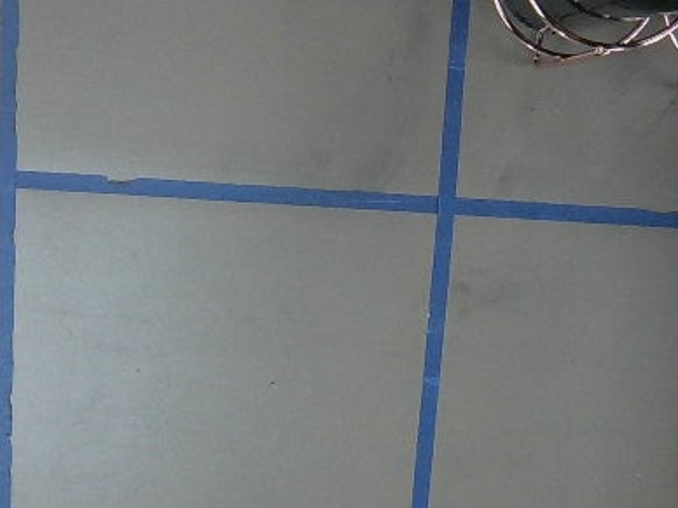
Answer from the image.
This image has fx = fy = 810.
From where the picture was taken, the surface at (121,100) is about 0.445 metres away.
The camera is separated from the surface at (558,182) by 0.453 metres.
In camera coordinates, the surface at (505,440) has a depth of 0.478 metres.
